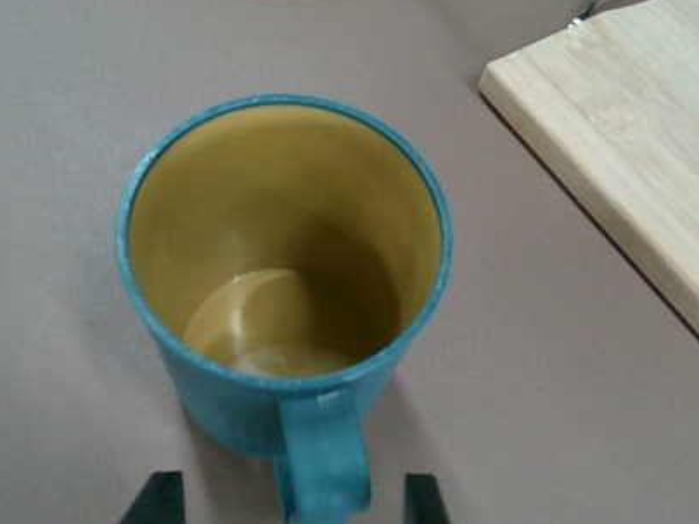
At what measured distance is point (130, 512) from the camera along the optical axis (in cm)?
13.6

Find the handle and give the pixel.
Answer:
(322, 467)

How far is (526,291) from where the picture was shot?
0.27m

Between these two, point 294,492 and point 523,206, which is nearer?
point 294,492

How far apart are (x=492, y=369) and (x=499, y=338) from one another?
0.044 feet

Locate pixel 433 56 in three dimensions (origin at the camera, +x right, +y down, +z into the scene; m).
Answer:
(0.041, -0.101, 0.334)

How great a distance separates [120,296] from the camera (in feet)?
0.83

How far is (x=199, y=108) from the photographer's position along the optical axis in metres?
0.30

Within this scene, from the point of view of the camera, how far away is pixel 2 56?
30.5 cm

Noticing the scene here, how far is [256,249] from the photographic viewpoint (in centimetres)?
23.1

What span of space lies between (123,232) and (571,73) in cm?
23.8

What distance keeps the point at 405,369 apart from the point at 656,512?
10.1 cm

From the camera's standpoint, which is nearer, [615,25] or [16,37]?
[16,37]

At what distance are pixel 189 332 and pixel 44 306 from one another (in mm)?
63

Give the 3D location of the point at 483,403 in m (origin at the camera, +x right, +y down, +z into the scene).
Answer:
(0.050, 0.053, 0.249)

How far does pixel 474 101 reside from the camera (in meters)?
0.32

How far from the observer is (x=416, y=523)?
13.6 centimetres

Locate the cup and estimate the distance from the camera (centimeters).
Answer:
[282, 274], 24.7 centimeters

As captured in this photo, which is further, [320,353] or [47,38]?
[47,38]
